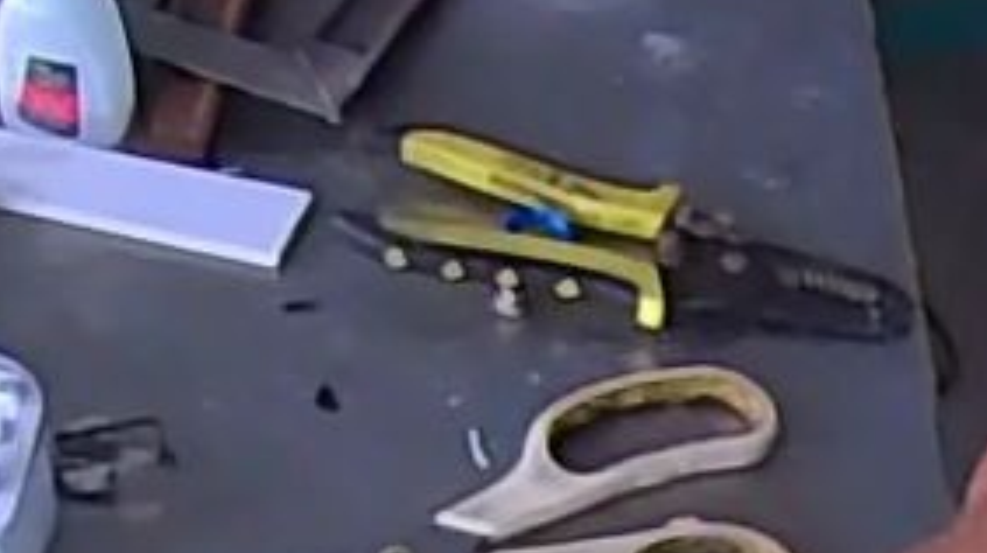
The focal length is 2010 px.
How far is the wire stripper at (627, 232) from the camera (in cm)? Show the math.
Edge pixels: (389, 199), (912, 330)
Real size ≈ 16.8 cm
Apparent size = √((912 - 389)² + (330 - 199)²) = 539 px
Distance = focal length · real size / apparent size = 2010 · 16.8 / 539 = 62.6 cm
